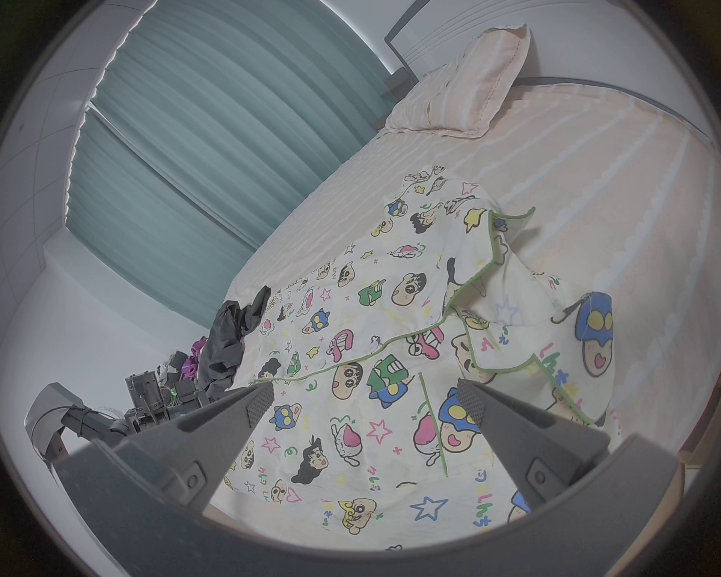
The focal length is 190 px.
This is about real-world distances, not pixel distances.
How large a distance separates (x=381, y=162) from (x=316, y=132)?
970 mm

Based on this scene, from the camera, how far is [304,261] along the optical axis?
20.42 inches

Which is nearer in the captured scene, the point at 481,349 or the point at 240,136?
the point at 481,349

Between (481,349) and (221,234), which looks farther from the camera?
(221,234)

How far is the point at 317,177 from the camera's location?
1362 mm

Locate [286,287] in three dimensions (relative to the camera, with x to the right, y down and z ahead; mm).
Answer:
(-184, -4, 472)

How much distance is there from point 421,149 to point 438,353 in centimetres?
52.3

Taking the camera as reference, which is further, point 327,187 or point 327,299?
point 327,187

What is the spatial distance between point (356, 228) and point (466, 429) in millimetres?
396

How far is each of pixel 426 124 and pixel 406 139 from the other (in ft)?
0.352

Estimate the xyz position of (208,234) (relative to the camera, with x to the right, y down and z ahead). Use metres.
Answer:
(-1.391, -0.495, 1.466)

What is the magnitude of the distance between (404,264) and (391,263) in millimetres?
24

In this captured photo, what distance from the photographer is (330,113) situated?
1074 mm

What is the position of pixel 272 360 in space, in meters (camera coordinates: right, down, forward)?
(-0.154, 0.126, 0.310)

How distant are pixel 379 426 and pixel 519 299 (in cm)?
16.6

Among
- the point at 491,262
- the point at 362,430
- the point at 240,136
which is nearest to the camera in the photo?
the point at 491,262

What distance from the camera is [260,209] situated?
1436mm

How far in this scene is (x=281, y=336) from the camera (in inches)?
14.21

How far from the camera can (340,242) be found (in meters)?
0.434

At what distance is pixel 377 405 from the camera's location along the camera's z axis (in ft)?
0.588

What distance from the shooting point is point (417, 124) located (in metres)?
0.503

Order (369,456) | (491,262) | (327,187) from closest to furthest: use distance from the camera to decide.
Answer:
(491,262), (369,456), (327,187)

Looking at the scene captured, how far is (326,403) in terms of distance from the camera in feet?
0.697
